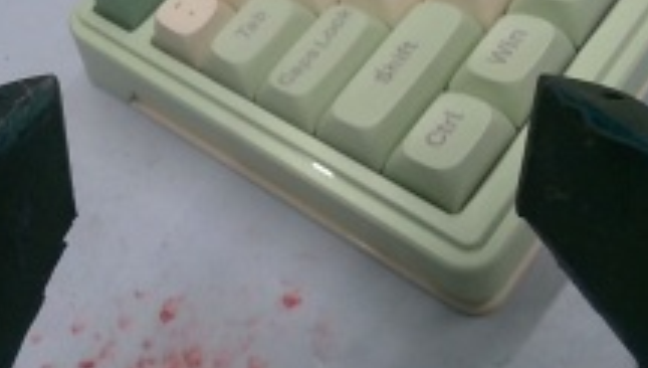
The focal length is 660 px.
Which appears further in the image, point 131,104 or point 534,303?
point 131,104

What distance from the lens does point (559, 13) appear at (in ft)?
0.47

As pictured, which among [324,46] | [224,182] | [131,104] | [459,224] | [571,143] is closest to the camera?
[571,143]

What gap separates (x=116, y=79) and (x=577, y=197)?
0.14 m

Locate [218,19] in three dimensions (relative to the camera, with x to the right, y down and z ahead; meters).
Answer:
(-0.027, -0.042, 0.164)

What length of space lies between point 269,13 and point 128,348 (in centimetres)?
9.0

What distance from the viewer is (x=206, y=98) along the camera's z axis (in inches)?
6.33

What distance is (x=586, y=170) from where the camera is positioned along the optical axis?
94 mm

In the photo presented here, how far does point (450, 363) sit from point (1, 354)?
91 mm

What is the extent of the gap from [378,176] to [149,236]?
7.1cm

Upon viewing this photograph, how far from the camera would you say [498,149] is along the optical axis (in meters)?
0.14

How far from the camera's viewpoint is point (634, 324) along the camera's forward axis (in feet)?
0.29

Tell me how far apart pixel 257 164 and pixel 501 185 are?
5.9 centimetres

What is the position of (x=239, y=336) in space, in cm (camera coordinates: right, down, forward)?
(-2.0, 3.6, 15.4)

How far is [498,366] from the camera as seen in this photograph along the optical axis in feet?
0.45

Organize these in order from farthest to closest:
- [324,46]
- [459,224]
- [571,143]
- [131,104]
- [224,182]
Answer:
[131,104] → [224,182] → [324,46] → [459,224] → [571,143]

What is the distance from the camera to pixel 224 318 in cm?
15.8

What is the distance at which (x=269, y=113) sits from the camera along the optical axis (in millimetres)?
153

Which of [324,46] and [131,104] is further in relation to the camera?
[131,104]

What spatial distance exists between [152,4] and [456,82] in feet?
0.29

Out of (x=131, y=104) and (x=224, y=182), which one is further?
(x=131, y=104)

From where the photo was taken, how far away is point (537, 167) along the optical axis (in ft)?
0.34

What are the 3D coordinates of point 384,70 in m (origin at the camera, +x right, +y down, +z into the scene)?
(0.013, -0.025, 0.144)
